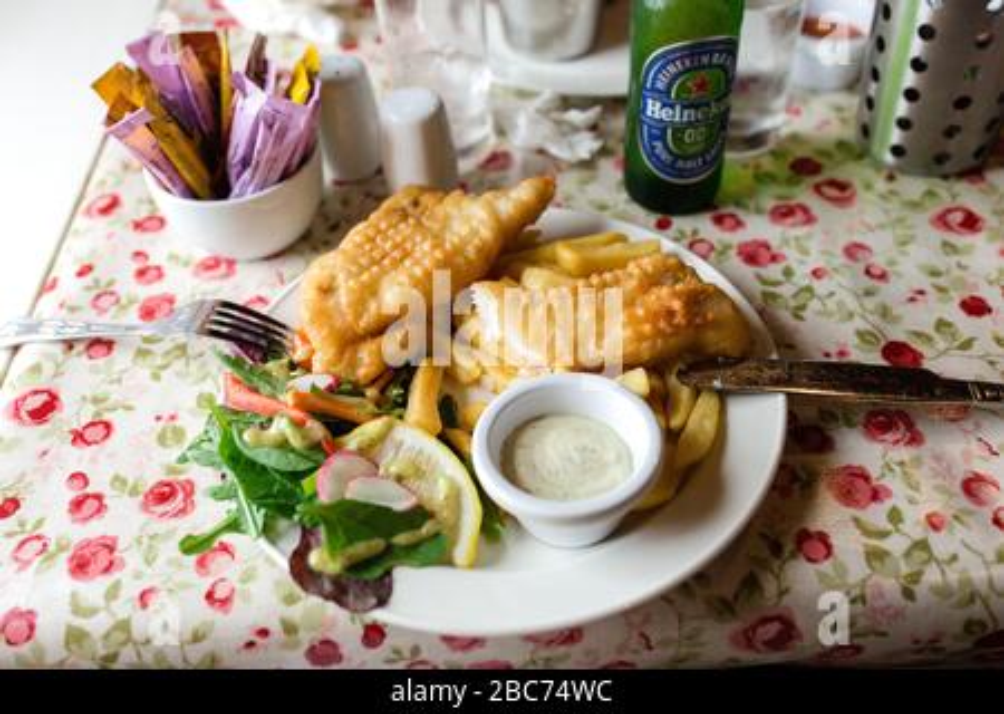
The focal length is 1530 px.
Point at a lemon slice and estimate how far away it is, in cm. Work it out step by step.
Position in the image: (425, 478)
Endpoints: (371, 422), (478, 534)
Size in pixels = sqrt((478 - 371)^2 + (534 - 422)^2) = 155 px
Actual size: about 6.9 cm
Depth = focal length * actual size / size in pixels = 1530 * 6.9 / 155 = 68.1 cm
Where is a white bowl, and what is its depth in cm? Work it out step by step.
Position in the image: (567, 402)
Endpoints: (474, 458), (661, 449)
Size in pixels = sqrt((661 - 474)^2 + (458 - 449)^2) = 187 px
Actual size: about 8.2 cm
Depth = focal length * actual size / size in pixels = 1530 * 8.2 / 187 = 67.1 cm
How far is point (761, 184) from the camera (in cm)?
88.5
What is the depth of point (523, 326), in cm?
72.5
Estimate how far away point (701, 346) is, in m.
0.727
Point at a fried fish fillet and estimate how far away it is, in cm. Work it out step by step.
Position in the image: (596, 324)
Endpoints: (474, 324), (741, 315)
Size in pixels = sqrt((741 - 474)^2 + (324 - 315)^2) = 267 px
Actual size: about 12.6 cm
Depth = focal length * actual size / size in pixels = 1530 * 12.6 / 267 = 72.2 cm
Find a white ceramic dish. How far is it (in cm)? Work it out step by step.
Position in the image: (619, 558)
Endpoints: (422, 630), (784, 398)
Size in pixels = sqrt((784 - 422)^2 + (630 - 398)^2) = 430 px
Actual size: about 18.3 cm
Depth = focal length * actual size / size in pixels = 1530 * 18.3 / 430 = 65.1 cm
